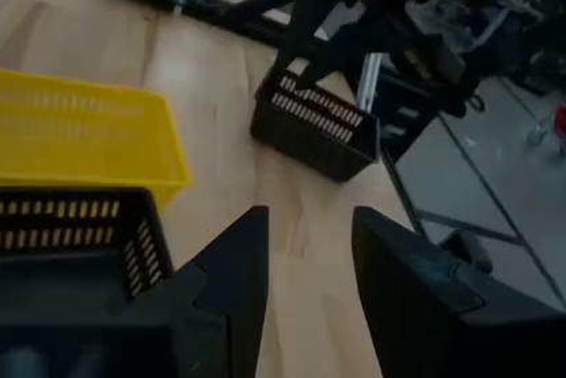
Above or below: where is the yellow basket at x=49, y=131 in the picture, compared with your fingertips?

Above.

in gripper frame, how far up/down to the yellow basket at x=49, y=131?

5.3 cm down.

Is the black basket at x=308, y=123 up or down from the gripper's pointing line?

Down.

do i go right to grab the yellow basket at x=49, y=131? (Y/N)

N.

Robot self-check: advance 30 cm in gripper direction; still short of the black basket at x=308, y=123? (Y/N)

Y.

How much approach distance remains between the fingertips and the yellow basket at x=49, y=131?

25.8 cm.

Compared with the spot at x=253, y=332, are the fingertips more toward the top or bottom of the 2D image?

Top.

